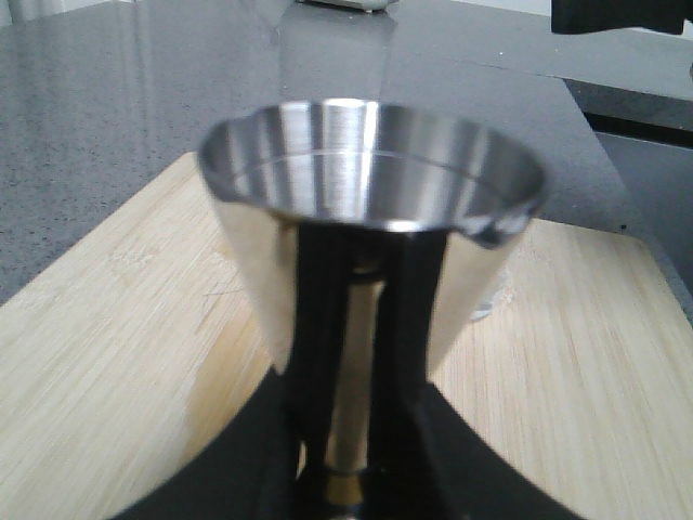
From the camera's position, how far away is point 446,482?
70 millimetres

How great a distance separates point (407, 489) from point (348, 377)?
1.9 cm

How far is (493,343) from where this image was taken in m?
0.217

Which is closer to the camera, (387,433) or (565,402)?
(387,433)

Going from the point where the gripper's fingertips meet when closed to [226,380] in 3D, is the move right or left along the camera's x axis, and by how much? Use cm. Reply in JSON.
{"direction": "left", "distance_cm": 4.1}

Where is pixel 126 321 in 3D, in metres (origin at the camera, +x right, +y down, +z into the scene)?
(-0.082, 0.031, 0.200)

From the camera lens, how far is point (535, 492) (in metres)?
0.069

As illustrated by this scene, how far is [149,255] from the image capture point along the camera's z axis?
0.237 meters

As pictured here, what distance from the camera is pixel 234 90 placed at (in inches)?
19.69

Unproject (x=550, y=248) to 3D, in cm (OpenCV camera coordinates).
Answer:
(10.9, 0.6, 28.8)

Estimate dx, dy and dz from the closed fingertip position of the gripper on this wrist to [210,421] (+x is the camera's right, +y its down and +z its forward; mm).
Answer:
(-42, 25, 52)

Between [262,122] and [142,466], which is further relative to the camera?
[142,466]

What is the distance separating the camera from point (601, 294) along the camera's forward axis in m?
0.257

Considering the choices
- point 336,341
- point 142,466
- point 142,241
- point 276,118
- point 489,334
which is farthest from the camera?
point 142,241

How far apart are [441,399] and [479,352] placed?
4.82 inches

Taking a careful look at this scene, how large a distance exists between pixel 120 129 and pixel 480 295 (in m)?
0.379

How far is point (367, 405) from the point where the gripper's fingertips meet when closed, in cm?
4.0

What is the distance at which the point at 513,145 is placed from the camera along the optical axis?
3.21 inches

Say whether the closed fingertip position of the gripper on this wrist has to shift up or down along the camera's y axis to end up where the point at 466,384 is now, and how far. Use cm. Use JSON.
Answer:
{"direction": "down", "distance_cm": 2.0}

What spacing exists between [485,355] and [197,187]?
0.177 m

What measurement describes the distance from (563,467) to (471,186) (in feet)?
0.418

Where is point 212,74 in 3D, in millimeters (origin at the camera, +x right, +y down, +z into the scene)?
(-133, -163, 532)

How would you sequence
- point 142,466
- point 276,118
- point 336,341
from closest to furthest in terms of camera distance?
point 336,341, point 276,118, point 142,466

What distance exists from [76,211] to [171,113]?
0.164m

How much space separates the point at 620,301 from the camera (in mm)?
254

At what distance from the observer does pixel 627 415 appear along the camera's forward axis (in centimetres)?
19.3

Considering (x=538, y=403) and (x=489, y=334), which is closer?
(x=538, y=403)
